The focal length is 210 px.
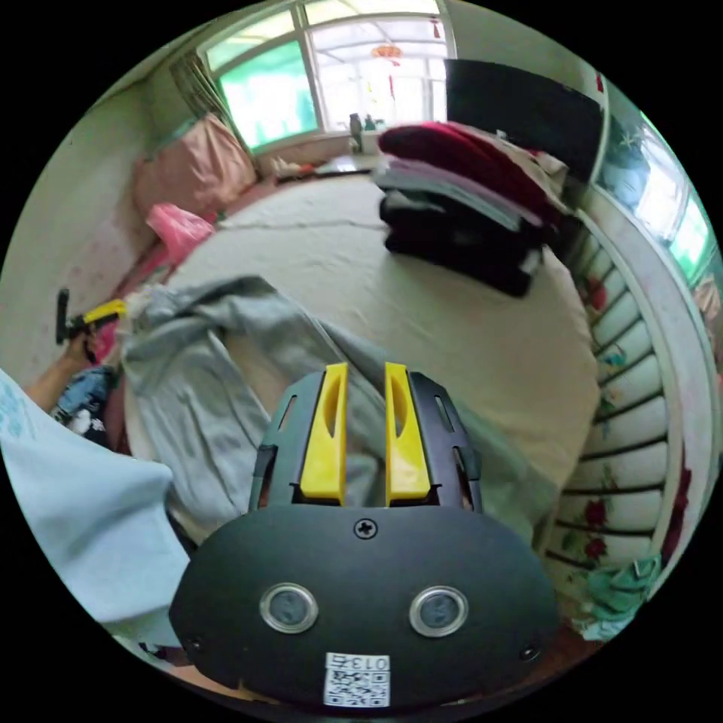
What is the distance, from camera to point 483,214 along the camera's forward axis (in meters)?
0.292

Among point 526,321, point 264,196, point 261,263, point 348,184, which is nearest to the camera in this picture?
point 526,321

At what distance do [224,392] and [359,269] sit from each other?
1.244ft

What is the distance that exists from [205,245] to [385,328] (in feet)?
2.882

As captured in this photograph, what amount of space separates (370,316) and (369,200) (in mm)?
543

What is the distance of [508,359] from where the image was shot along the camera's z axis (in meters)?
0.323

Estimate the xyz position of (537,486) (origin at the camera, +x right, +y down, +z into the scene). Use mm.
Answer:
(270, 186, 227)

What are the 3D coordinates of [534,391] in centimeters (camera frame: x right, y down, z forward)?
(29.7, 4.2, 29.4)

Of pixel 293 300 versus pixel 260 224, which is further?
pixel 260 224

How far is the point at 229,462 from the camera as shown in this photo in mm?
275

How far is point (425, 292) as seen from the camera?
1.312ft

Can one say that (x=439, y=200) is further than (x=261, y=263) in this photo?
No

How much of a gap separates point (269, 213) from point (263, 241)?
0.248m

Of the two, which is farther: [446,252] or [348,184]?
[348,184]

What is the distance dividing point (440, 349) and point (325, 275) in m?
0.302

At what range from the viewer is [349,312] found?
1.297 ft

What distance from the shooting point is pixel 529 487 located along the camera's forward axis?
230 mm

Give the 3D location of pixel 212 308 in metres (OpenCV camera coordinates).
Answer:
(-0.349, -0.135, 0.401)

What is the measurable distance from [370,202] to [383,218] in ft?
1.064

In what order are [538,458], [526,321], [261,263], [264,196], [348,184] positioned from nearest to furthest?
[538,458], [526,321], [261,263], [348,184], [264,196]

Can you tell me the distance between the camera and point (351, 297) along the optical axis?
41.2 centimetres

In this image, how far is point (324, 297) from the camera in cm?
42.1

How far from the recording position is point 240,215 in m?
0.726
